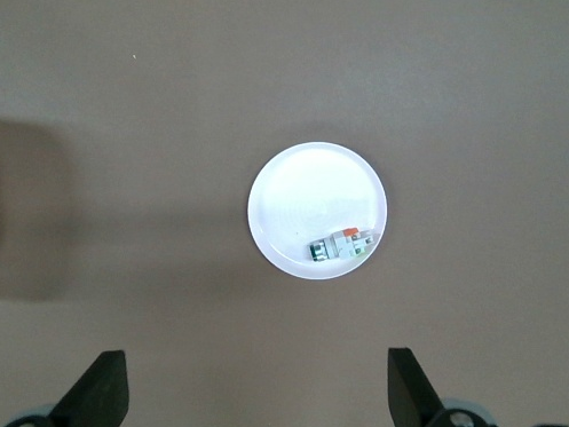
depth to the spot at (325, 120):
58.8 cm
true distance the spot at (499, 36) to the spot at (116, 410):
61.2 cm
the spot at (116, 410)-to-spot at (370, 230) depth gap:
45.5 cm
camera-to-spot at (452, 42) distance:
56.7 cm
